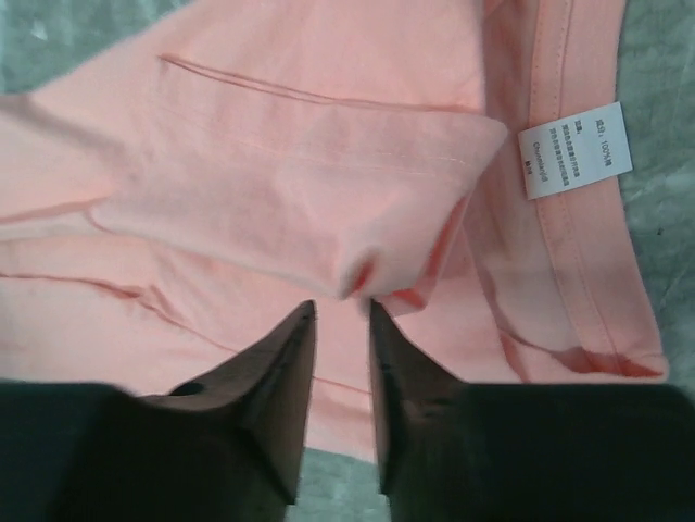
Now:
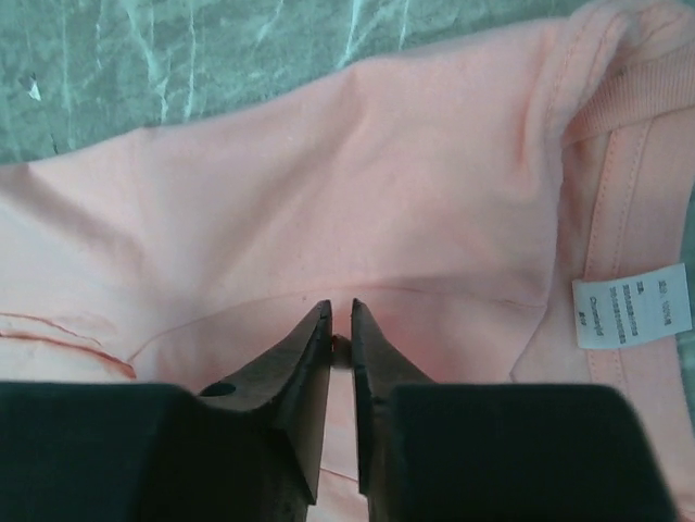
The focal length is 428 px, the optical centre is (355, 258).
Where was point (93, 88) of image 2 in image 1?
[92, 21]
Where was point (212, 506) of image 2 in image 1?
on the gripper
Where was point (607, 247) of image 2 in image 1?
[546, 93]
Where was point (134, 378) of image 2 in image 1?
[127, 303]
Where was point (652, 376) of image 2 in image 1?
[599, 220]
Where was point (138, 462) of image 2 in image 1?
on the gripper
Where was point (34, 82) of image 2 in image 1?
[40, 22]
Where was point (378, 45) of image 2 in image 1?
out of view
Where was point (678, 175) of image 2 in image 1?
[601, 11]
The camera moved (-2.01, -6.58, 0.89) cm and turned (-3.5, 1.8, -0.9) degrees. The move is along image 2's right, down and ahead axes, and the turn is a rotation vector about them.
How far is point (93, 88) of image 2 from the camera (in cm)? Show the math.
Match in image 1: (92, 21)
Lens distortion: small
Without the rotation = (92, 21) rotated by (3.5, -1.8, 0.9) degrees = (67, -24)
Parallax in y = -24 − 88 = -112 px
Pixels from centre = -24 − 258 = -282 px
Depth = (focal length × move down − pixels from centre × move ahead) ÷ parallax = (428 × (-6.58) − (-282) × 0.89) ÷ (-112) = (-2816.24 − (-250.98)) ÷ (-112) = -2565.26 ÷ (-112) = 22.9 cm
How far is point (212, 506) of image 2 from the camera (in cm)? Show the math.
Match in image 1: it moves with the camera, so can't triangulate
Depth by eye ≈ 4.5 cm
